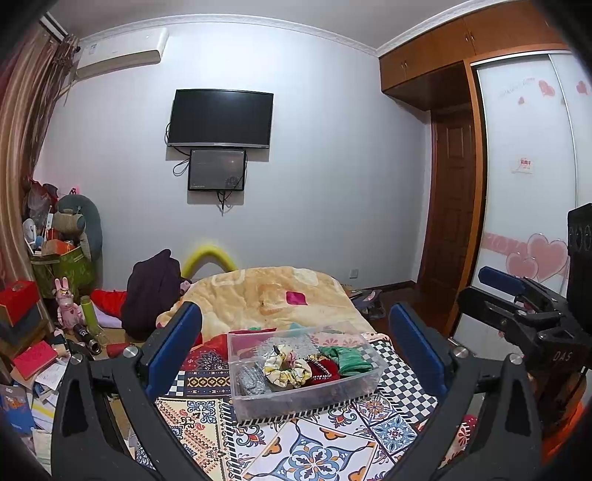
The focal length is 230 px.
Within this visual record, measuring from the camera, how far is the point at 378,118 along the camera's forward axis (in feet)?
6.075

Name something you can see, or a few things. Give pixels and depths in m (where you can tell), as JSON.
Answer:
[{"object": "yellow floral scrunchie", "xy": [287, 366], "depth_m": 0.331}, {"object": "wardrobe", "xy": [529, 185]}, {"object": "clear plastic box", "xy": [336, 390]}, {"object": "yellow blanket", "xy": [266, 292], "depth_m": 0.913}, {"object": "patterned cloth", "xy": [307, 451]}]

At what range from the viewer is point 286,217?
1.762 meters

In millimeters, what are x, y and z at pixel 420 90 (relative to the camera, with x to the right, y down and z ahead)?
(1175, -1398, 1572)

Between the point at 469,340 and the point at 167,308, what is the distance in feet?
5.777

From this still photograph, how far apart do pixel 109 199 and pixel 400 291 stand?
290.6cm

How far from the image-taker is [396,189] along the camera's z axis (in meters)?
2.075

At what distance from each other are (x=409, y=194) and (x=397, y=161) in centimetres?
37.5

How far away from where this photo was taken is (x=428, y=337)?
0.080 metres

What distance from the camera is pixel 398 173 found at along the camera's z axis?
204.6 centimetres

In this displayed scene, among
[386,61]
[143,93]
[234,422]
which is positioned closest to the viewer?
[234,422]

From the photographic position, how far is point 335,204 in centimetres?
187.8

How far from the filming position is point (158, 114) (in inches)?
49.49

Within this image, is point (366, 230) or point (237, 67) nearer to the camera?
point (237, 67)

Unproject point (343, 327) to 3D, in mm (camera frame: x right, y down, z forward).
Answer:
(104, 196, 471)

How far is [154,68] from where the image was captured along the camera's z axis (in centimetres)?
113.2

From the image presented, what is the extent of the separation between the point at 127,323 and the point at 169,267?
341 millimetres

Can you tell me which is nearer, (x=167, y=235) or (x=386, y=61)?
(x=167, y=235)
